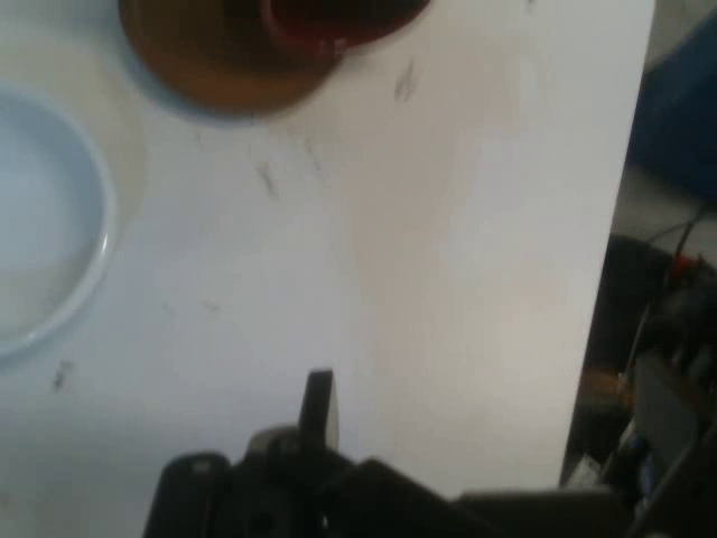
Q1. What's the depth of pixel (85, 169) in this frame?
A1. 0.401m.

Q2. What's the camera's distance to pixel (36, 222)?
A2. 0.408m.

Q3. Measure how far pixel (547, 474) and pixel (85, 169) are from each other.
A3. 0.332m.

Q4. What's the length of the vector from pixel (579, 44) to pixel (236, 252)?
A4. 0.271m.

Q5. What distance is there between pixel (575, 278) and pixel (36, 222)?
A5. 0.336m.

Q6. Does pixel (161, 192) sit beyond the 0.17m mark from the camera? Write 1 for yes and 0 for no.
A6. 1

Q7. At what distance from the camera does pixel (236, 252) appear?
A7. 0.422m.

